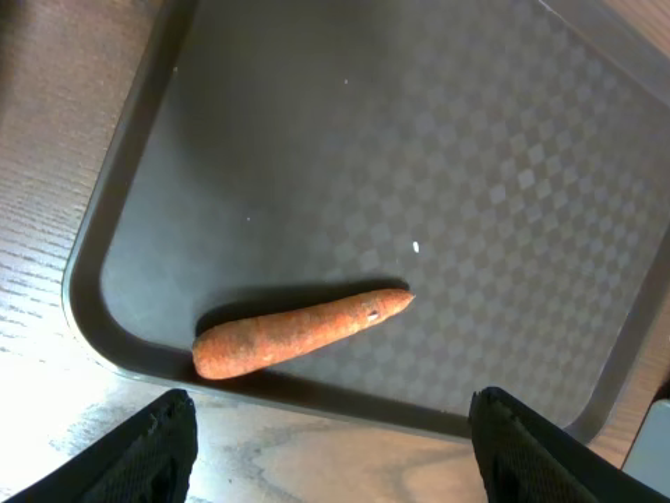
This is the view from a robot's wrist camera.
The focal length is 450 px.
Give me the range from the camera to the surface at (x=360, y=285). Answer in inches.
Answer: approximately 10.9 inches
Which has the larger depth value, the surface at (x=90, y=352) or the surface at (x=552, y=431)?
Answer: the surface at (x=90, y=352)
How far away does the surface at (x=99, y=69) sit from the point where this was shot, in inches?
Answer: approximately 8.1 inches
Is the surface at (x=180, y=105) in front of the surface at (x=392, y=196), as seen from the camera?
Answer: yes
Estimate the real-world distance between the surface at (x=360, y=285) and the surface at (x=180, y=105). Answer in inches.
Answer: approximately 5.5 inches
How far does the surface at (x=264, y=268) lie from the point of view of this shot, in inches?
Answer: approximately 9.9 inches
